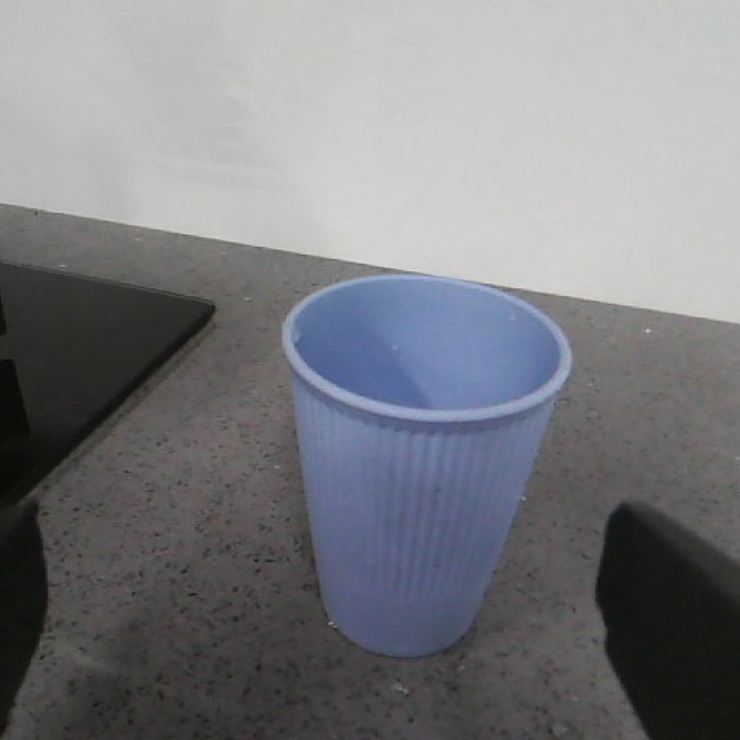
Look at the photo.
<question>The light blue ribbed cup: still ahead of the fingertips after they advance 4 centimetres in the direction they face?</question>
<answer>Yes</answer>
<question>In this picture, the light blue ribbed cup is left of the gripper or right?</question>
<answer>Right</answer>
